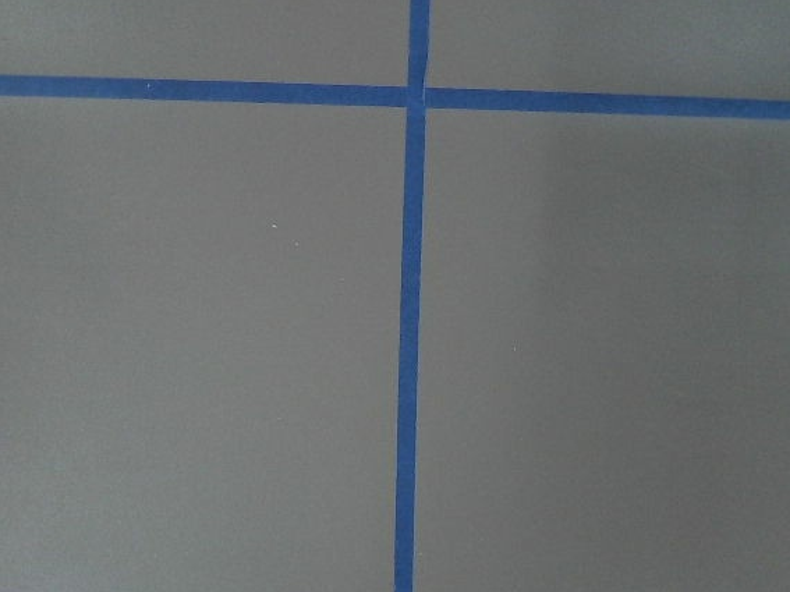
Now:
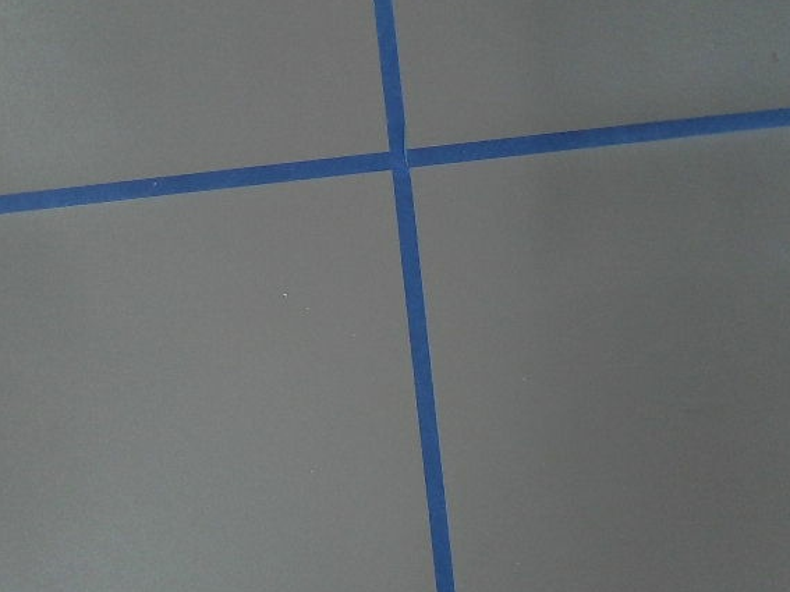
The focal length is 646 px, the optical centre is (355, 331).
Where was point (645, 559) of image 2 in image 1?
[611, 549]
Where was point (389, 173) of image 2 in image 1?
[403, 110]
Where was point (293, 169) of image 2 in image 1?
[301, 91]
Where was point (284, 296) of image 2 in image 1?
[274, 227]
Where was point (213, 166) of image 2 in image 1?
[215, 76]
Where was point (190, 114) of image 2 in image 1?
[196, 15]
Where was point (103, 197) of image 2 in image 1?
[91, 92]
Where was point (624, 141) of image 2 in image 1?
[653, 112]
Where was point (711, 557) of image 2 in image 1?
[677, 555]
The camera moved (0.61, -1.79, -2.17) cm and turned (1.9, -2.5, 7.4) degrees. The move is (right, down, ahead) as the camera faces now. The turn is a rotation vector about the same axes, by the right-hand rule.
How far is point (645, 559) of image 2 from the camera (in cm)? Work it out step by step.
Match in image 1: (611, 549)
Lens distortion: small
With the camera's turn undone = (611, 549) rotated by (-1.9, 2.5, -7.4) degrees = (676, 540)
Disparity in x = 676 - 645 = 31 px
Pixels from centre = 676 - 355 = 321 px
Depth = (focal length × move right - pixels from centre × move ahead) / disparity = (646 × 0.61 - 321 × (-2.17)) / 31 = (394.06 - (-696.57)) / 31 = 1090.63 / 31 = 35.2 cm
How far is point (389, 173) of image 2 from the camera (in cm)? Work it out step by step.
Match in image 1: (403, 110)
Lens distortion: small
With the camera's turn undone = (403, 110) rotated by (-1.9, 2.5, -7.4) degrees = (403, 127)
Disparity in y = 127 - 173 = -46 px
Pixels from centre = 127 - 331 = -204 px
Depth = (focal length × move down - pixels from centre × move ahead) / disparity = (646 × (-1.79) - (-204) × (-2.17)) / (-46) = (-1156.34 - 442.68) / (-46) = -1599.02 / (-46) = 34.8 cm
